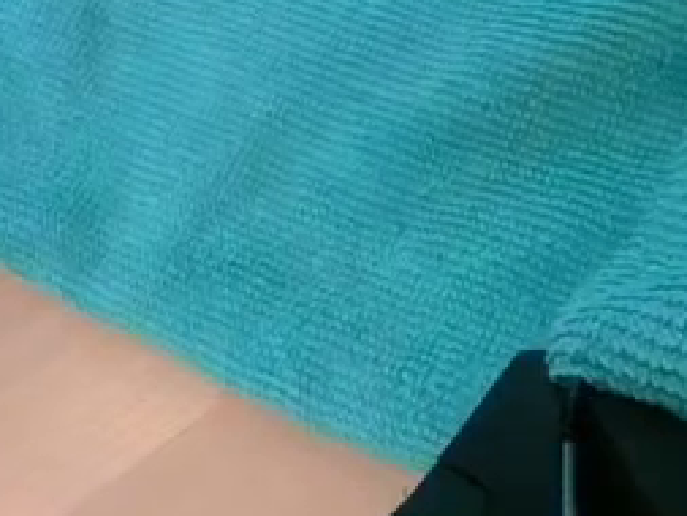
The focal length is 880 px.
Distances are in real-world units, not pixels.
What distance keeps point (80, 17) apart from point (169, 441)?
86 millimetres

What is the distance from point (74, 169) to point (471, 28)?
8.1 centimetres

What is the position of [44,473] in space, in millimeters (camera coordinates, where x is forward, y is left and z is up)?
(172, 54, -40)

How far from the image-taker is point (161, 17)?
0.585ft

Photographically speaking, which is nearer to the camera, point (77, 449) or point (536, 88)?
point (536, 88)

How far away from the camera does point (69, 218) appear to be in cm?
17.6

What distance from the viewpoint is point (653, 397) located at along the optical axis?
86 mm

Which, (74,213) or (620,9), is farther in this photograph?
(74,213)

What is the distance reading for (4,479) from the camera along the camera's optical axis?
6.88 inches

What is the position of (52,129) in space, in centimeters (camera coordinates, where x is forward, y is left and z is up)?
(18.1, 5.6, 2.5)

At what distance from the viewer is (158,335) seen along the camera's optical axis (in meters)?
0.165

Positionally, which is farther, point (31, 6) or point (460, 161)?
point (31, 6)

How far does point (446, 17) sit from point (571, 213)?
4.3cm

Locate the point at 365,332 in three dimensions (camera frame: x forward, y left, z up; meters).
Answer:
(0.150, -0.004, -0.013)

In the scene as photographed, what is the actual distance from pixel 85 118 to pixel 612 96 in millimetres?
101

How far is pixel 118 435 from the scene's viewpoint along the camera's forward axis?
0.554 feet

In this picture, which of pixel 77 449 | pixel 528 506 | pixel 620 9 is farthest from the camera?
pixel 77 449

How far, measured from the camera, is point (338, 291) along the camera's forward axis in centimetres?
15.3

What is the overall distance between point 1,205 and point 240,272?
0.174ft

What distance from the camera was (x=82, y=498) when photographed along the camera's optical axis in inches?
6.63

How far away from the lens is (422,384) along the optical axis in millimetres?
144

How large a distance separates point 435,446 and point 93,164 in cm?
8.6

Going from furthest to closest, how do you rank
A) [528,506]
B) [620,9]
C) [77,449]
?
[77,449]
[620,9]
[528,506]
